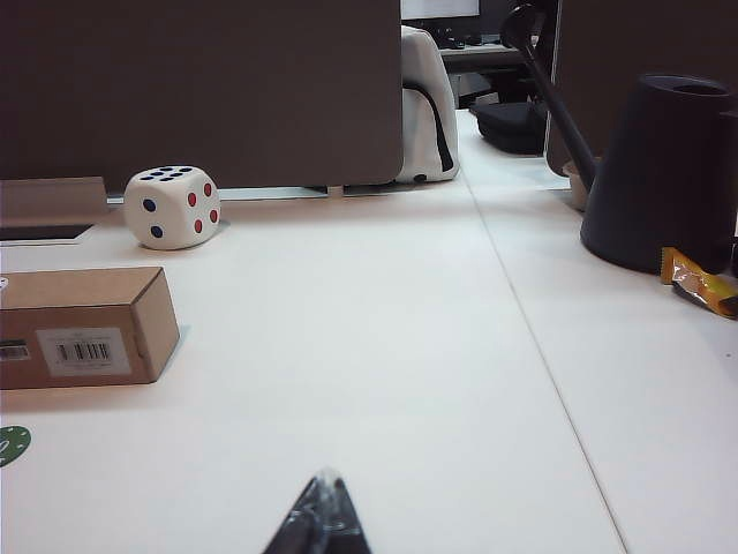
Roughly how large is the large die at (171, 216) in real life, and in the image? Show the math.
Actual span ≈ 10.4 cm
Edges: (171, 165), (171, 248)
Apparent span = 248 - 165 = 83 px
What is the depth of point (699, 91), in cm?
49.7
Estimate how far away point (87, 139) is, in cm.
74.4
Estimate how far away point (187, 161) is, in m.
0.756
